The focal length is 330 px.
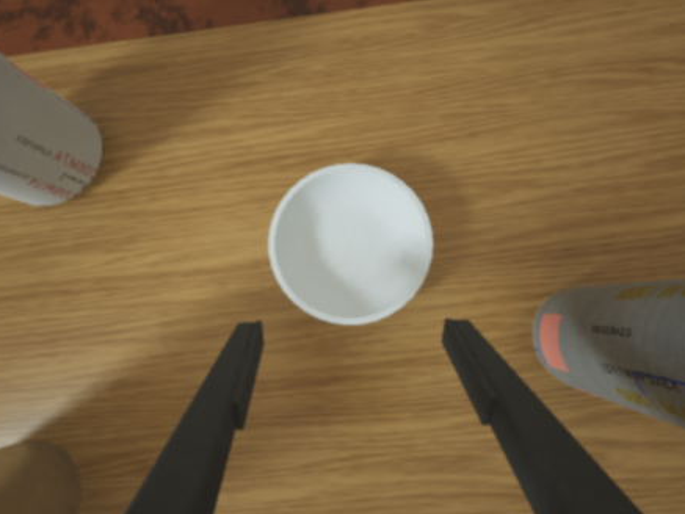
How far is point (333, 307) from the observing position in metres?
0.178

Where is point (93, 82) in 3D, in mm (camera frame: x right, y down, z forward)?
(-166, -116, 215)

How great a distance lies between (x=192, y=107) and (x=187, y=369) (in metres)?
0.162

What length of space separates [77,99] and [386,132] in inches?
8.04

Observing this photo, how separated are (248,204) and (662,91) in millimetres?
256

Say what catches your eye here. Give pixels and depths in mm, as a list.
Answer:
- bowl [350,243]: 191 mm
- can [646,348]: 113 mm

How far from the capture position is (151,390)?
186mm

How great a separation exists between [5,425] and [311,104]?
0.849 feet

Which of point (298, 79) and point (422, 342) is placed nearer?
point (422, 342)

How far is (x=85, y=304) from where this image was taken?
0.194m

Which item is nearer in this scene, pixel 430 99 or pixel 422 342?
pixel 422 342

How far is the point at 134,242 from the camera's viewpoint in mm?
198

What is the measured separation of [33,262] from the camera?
19.8 cm

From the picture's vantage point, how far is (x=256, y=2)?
0.220m

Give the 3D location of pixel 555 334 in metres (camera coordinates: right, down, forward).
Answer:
(0.100, 0.036, 0.162)

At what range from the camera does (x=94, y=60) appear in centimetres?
21.7

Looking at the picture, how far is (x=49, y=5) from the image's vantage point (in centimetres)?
22.4
